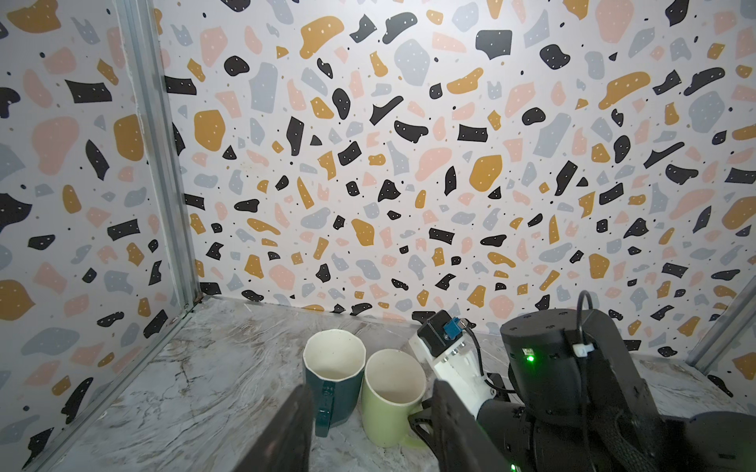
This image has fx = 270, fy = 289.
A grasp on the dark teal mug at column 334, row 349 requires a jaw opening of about 0.070m.
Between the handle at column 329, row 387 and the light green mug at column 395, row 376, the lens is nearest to the handle.
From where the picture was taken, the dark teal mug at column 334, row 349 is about 0.399m away.
